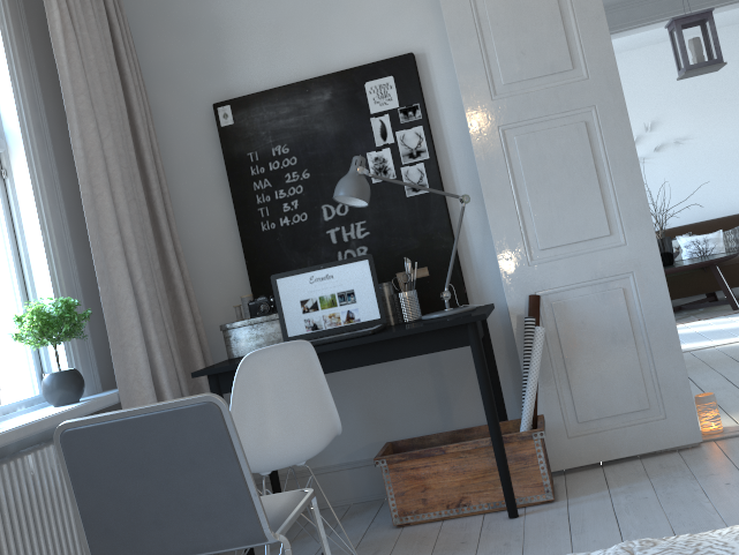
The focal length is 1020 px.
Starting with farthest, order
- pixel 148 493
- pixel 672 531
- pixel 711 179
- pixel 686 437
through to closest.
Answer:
pixel 711 179, pixel 686 437, pixel 672 531, pixel 148 493

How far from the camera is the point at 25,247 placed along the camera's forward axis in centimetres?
392

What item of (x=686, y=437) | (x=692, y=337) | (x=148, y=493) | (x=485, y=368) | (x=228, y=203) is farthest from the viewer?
(x=692, y=337)

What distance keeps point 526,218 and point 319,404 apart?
138 centimetres

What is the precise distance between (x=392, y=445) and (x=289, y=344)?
1.12 meters

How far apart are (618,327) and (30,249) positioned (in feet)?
7.93

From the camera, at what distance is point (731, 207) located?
1106cm

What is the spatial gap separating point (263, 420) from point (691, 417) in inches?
76.5

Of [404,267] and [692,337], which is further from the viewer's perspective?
[692,337]

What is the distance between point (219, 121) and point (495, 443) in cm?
195

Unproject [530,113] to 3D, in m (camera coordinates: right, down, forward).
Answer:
(0.68, -0.69, 4.34)

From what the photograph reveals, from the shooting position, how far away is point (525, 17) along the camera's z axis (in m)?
4.34

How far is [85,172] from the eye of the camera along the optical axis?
3.88 metres

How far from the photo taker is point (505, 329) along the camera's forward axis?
453 cm

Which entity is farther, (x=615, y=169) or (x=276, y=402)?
(x=615, y=169)

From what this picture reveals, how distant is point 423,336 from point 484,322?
549 millimetres

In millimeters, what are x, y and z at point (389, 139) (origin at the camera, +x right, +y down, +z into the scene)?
(86, -614, 4524)

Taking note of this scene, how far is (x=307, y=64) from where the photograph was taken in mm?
4632

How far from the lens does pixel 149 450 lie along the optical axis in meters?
2.30

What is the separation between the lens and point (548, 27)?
4.34 metres

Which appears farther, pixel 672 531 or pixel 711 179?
pixel 711 179

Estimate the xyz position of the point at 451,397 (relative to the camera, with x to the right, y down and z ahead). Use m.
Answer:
(0.36, 0.53, 4.58)

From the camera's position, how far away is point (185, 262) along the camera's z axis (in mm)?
4608
